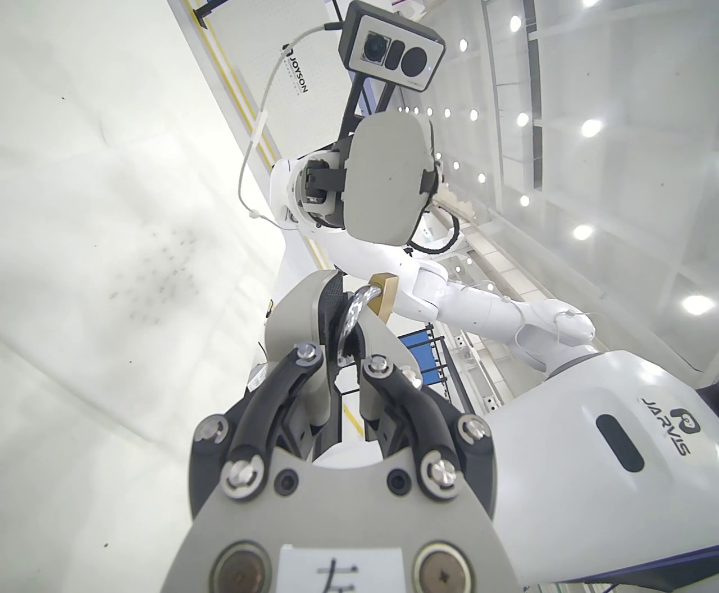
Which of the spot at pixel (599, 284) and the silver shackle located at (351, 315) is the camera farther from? The spot at pixel (599, 284)
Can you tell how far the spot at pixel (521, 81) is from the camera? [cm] 458.5 cm
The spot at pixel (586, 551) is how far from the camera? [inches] 10.5 in
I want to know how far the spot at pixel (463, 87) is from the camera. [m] 5.704 m
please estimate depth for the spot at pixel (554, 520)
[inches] 11.5 in
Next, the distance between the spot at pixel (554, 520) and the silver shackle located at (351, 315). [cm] 39.3 cm
